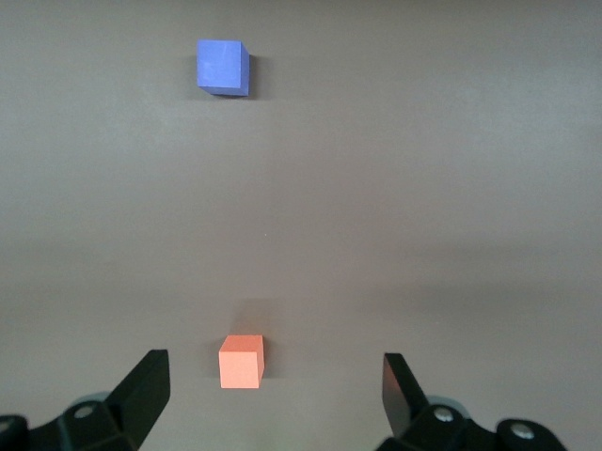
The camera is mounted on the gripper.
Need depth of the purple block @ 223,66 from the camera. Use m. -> Approx. 0.492 metres
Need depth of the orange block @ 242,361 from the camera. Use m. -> Approx. 0.568 metres
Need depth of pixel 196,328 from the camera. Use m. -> Approx. 0.623 metres
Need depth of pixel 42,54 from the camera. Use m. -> Approx. 0.549 metres
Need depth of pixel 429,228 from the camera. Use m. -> Approx. 0.578 metres
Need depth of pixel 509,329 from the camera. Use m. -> Approx. 0.603 metres
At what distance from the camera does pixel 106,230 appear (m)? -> Approx. 0.596 metres
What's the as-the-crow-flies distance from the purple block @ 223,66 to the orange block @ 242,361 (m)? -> Approx. 0.436 metres
